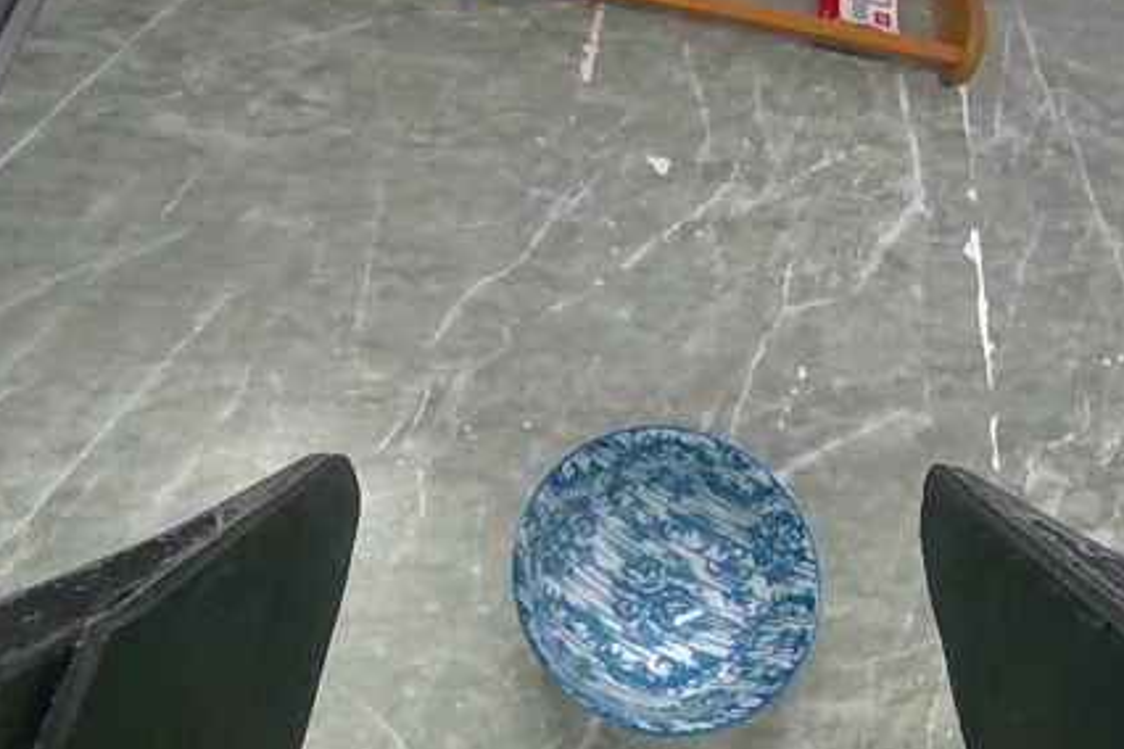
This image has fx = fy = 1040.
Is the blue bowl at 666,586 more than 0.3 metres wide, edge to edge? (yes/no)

no

